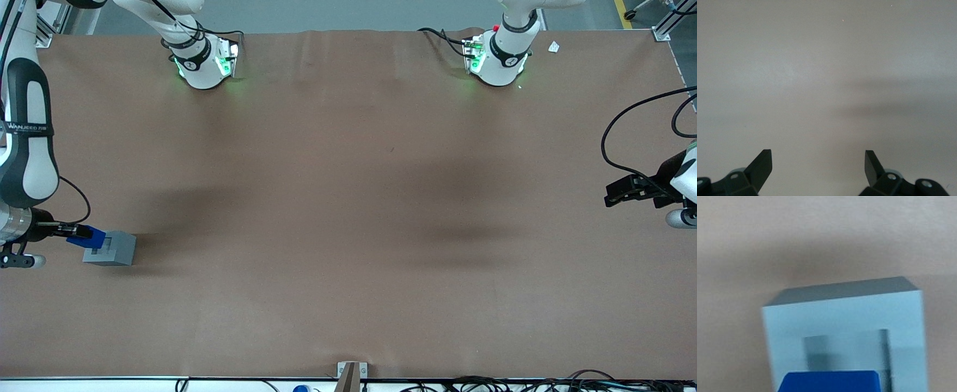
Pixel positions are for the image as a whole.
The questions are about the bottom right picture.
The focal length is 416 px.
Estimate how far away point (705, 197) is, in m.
0.294
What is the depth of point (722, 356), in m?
0.320
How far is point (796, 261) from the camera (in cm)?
30.4
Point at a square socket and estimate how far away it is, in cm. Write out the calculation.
Pixel: (846, 361)
Endpoints: (770, 370), (926, 356)
Apparent span = √((926 − 770)² + (370 − 356)²) = 157 px
Actual span ≈ 9.1 cm
Depth = focal length × actual span ÷ apparent span = 416 × 9.1 ÷ 157 = 24.1 cm
